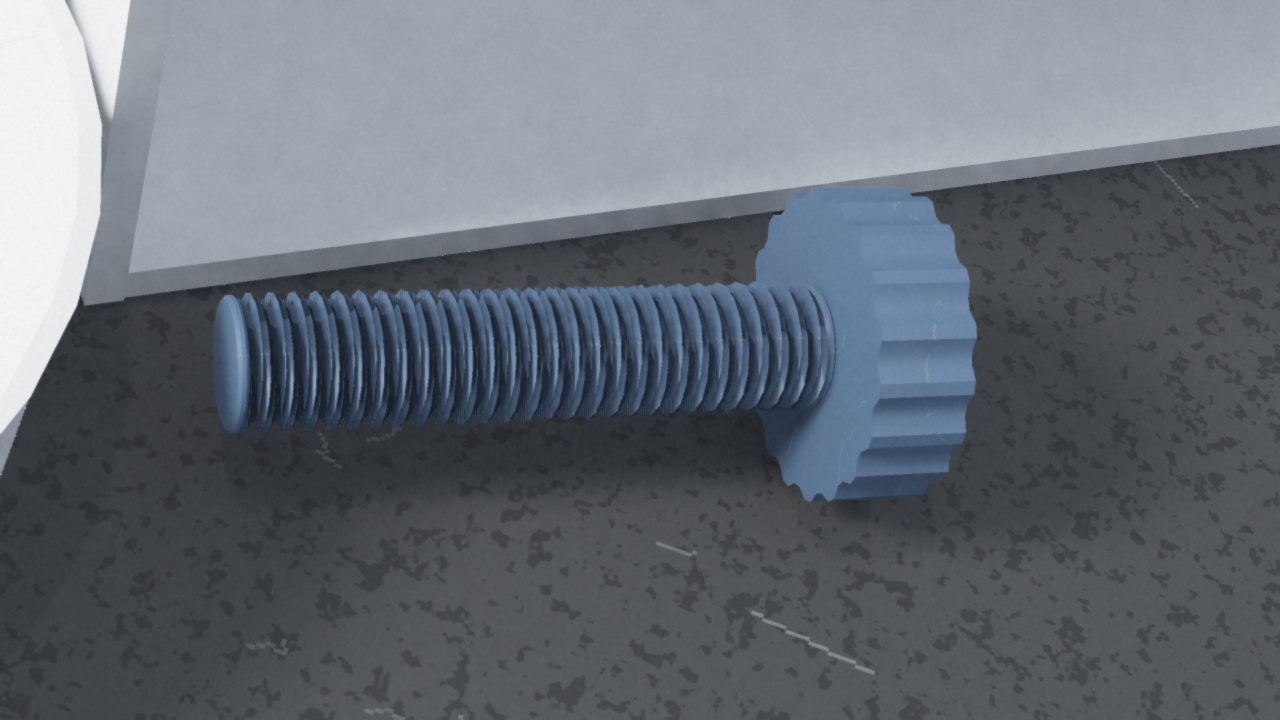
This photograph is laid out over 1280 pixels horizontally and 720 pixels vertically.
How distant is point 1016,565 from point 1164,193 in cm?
9.7

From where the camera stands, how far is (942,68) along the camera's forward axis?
430mm

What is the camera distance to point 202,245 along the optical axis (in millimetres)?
358

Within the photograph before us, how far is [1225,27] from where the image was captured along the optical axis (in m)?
0.460

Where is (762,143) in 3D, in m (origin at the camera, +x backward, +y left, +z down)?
(-0.405, -0.021, -0.037)

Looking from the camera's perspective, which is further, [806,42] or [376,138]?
[806,42]

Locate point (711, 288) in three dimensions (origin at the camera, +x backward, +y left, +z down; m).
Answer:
(-0.351, -0.011, -0.011)

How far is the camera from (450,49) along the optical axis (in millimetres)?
398

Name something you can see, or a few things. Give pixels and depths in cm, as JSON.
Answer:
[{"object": "bolt", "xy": [793, 343], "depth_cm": 34.7}]

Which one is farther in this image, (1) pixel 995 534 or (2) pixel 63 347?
(1) pixel 995 534

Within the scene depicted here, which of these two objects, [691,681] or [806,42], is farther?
[806,42]

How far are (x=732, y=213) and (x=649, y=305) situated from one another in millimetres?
63

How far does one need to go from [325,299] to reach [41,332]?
0.045m

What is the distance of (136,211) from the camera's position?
339 mm

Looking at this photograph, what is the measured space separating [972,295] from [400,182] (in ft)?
0.335

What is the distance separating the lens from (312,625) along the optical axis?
13.05 inches

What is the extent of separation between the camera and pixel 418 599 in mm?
339

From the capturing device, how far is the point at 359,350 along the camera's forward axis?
0.322m
